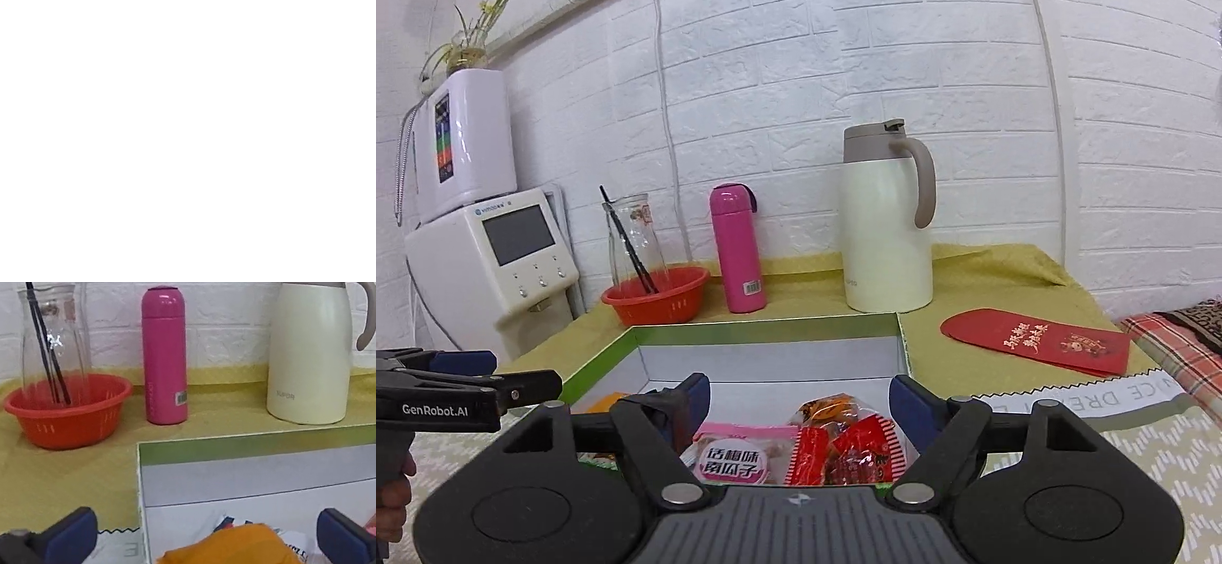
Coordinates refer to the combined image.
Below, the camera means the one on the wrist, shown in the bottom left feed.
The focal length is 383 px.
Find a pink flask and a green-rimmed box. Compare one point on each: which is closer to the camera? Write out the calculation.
Pink flask: at (164, 356), depth: about 52.8 cm
Green-rimmed box: at (325, 438), depth: about 36.4 cm
Depths: 36.4 < 52.8
Closer to the camera: green-rimmed box
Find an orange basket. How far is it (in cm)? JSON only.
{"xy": [69, 413], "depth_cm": 42.7}
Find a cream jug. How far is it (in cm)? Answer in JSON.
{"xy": [313, 346], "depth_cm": 53.2}
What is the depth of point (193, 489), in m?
0.353
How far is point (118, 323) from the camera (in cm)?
58.3
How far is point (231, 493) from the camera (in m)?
0.362
